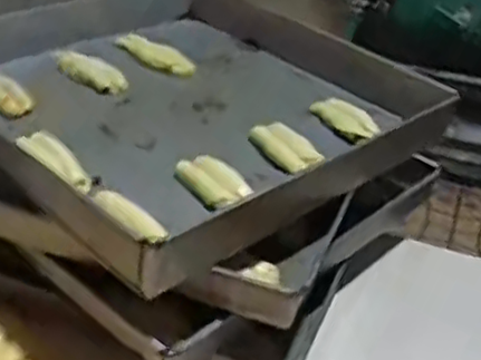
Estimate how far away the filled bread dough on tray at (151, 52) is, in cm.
96.5
